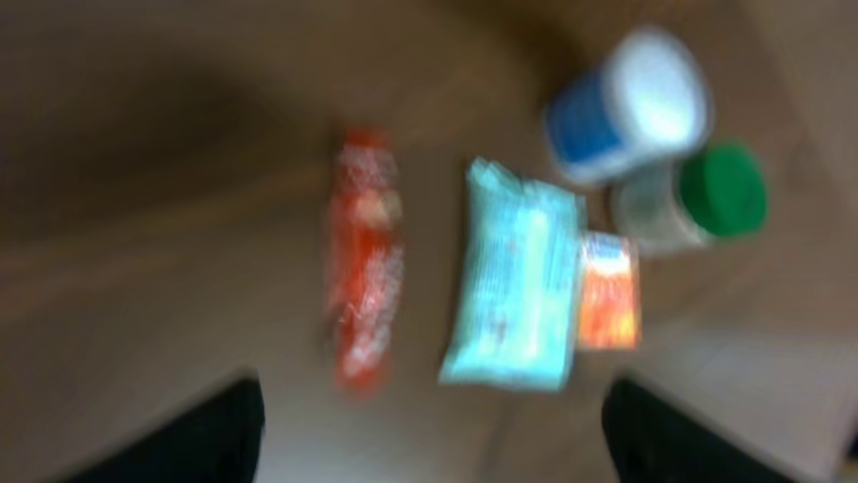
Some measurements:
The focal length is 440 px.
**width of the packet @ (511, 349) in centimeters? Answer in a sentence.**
A gripper closing on the packet @ (511, 349) needs an opening of about 7.8 centimetres.

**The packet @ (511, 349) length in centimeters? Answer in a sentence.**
The length of the packet @ (511, 349) is about 14.4 centimetres.

